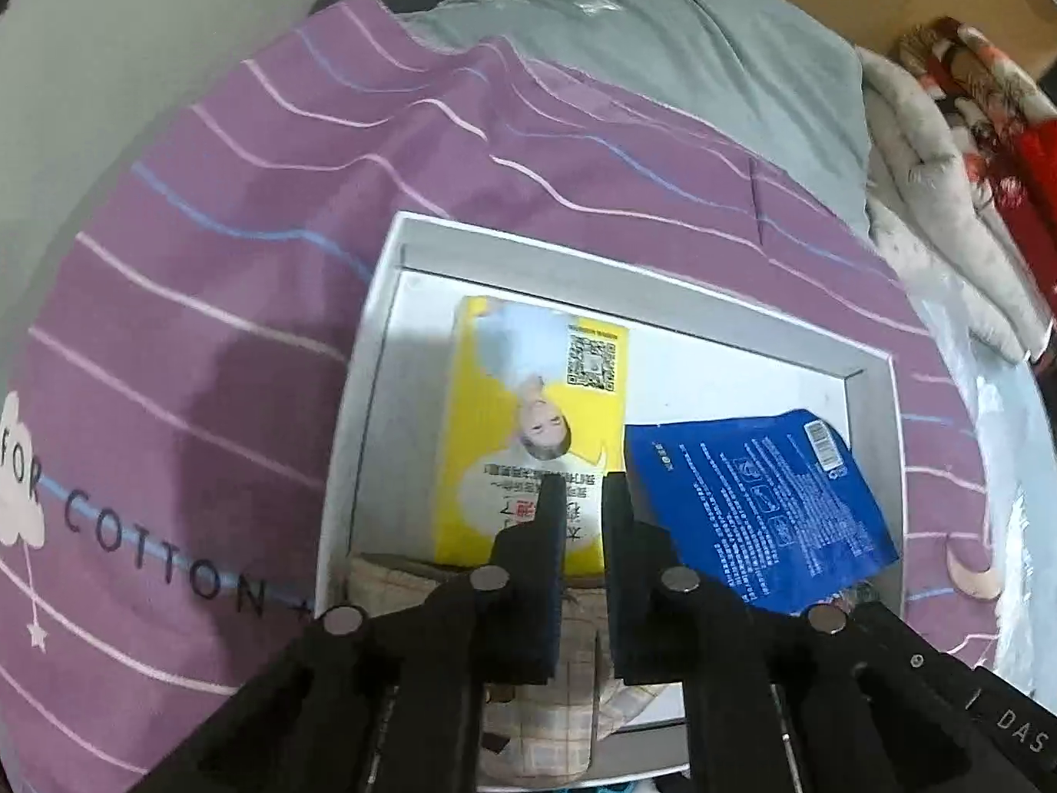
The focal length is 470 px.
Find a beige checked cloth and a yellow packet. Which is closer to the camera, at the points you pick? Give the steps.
Beige checked cloth: pixel (548, 728), depth ≈ 11.1 cm
Yellow packet: pixel (539, 377), depth ≈ 17.2 cm
Compare the depths: 11.1 < 17.2
Answer: beige checked cloth
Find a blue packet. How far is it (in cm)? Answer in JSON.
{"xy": [766, 505], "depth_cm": 18.5}
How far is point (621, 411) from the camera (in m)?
0.178
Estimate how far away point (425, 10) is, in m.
0.376
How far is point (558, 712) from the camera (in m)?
0.114
